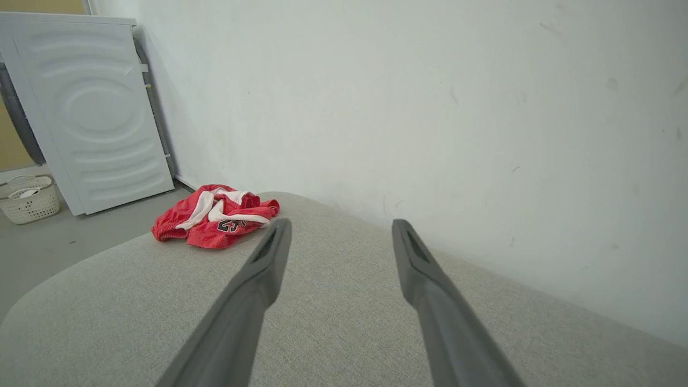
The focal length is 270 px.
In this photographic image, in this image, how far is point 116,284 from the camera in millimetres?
352

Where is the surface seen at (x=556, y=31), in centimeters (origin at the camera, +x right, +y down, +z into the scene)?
(27.2, -23.1, 32.0)

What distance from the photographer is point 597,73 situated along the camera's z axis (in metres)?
0.308

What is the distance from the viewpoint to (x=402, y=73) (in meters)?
0.478

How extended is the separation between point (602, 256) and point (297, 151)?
0.695 meters

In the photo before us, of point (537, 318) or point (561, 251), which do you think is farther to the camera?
point (561, 251)

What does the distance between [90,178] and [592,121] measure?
180.3 centimetres

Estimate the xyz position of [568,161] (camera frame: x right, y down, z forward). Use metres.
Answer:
(0.316, -0.072, 0.359)

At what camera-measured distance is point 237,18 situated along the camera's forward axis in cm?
73.3

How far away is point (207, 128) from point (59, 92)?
664 mm

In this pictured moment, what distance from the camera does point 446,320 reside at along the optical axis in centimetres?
6.8

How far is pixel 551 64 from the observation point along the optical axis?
33.6 centimetres

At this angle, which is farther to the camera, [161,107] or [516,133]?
[161,107]

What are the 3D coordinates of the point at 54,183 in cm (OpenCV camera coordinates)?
(-150.9, -15.4, 131.2)

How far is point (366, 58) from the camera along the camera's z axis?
517 millimetres

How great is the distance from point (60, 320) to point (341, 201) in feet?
1.848

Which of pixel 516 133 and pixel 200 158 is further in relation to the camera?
pixel 200 158

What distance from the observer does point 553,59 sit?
33.2 cm

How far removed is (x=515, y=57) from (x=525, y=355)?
0.378m

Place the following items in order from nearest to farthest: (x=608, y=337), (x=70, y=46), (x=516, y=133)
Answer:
(x=608, y=337) < (x=516, y=133) < (x=70, y=46)

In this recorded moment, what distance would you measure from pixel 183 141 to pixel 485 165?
1448 millimetres

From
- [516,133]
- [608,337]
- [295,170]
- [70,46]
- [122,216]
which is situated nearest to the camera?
[608,337]

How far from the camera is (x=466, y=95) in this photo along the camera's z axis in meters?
0.420
